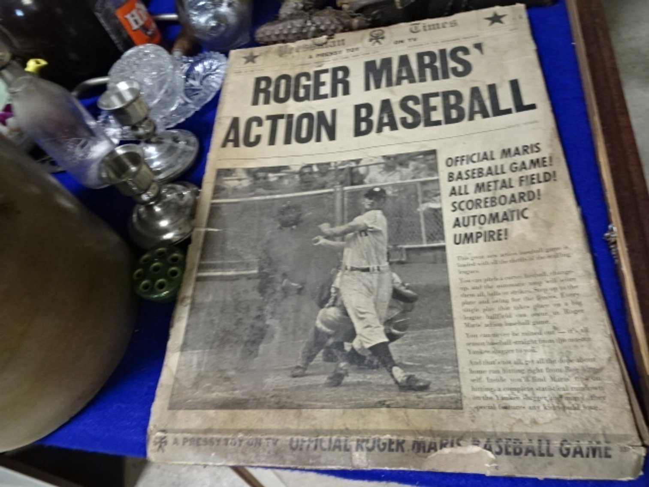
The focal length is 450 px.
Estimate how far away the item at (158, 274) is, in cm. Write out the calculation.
Endpoints: (161, 247), (161, 302)
Actual size ≈ 5.9 cm
Size in pixels = 302 - 247 = 55 px
Depth = focal length × actual size / size in pixels = 450 × 5.9 / 55 = 48.3 cm
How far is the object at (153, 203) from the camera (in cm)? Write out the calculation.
Endpoints: (126, 144), (176, 243)
Actual size ≈ 12.1 cm
Size in pixels = √((176 - 126)² + (243 - 144)²) = 111 px
Depth = focal length × actual size / size in pixels = 450 × 12.1 / 111 = 49.1 cm
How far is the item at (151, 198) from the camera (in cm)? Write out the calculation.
Endpoints: (127, 144), (177, 243)
Actual size ≈ 12.1 cm
Size in pixels = √((177 - 127)² + (243 - 144)²) = 111 px
Depth = focal length × actual size / size in pixels = 450 × 12.1 / 111 = 49.1 cm
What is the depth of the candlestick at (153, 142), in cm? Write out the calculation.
Endpoints: (117, 83), (186, 171)
Actual size ≈ 13.1 cm
Size in pixels = √((186 - 117)² + (171 - 83)²) = 112 px
Depth = focal length × actual size / size in pixels = 450 × 13.1 / 112 = 52.6 cm
